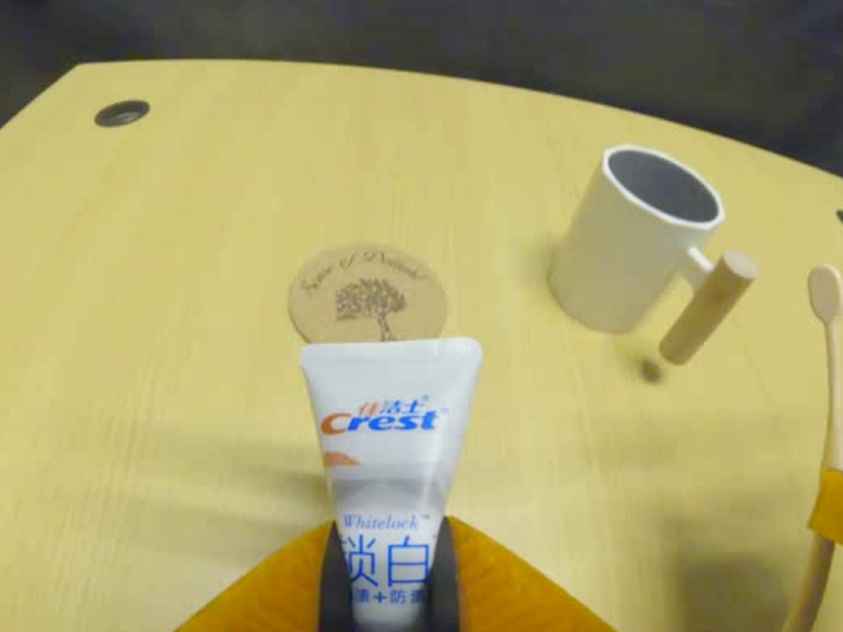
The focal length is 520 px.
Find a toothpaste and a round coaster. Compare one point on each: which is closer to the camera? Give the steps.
Toothpaste: at (400, 472), depth ≈ 11.8 cm
Round coaster: at (364, 295), depth ≈ 33.0 cm
Compare the depths: 11.8 < 33.0
Closer to the camera: toothpaste
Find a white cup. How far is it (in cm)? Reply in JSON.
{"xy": [647, 213], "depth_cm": 25.8}
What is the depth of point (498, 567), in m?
0.113
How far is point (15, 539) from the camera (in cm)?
19.2
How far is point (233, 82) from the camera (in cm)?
54.0
